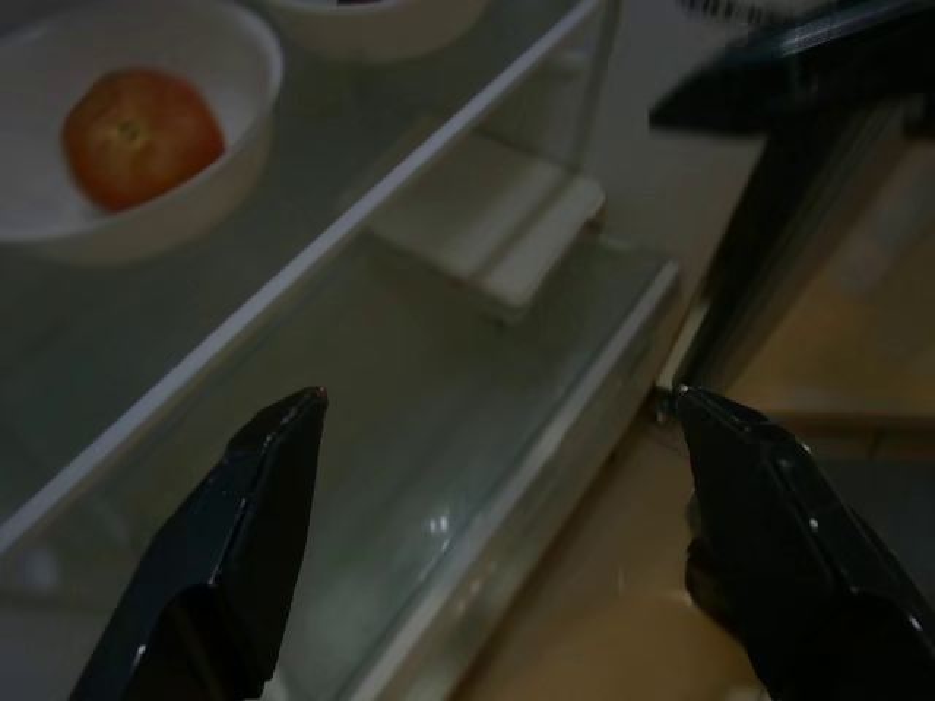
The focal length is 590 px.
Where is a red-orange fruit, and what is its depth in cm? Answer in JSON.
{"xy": [140, 135], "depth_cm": 23.2}
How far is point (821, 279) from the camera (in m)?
0.454
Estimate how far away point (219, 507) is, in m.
0.072
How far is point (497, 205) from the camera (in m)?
0.504
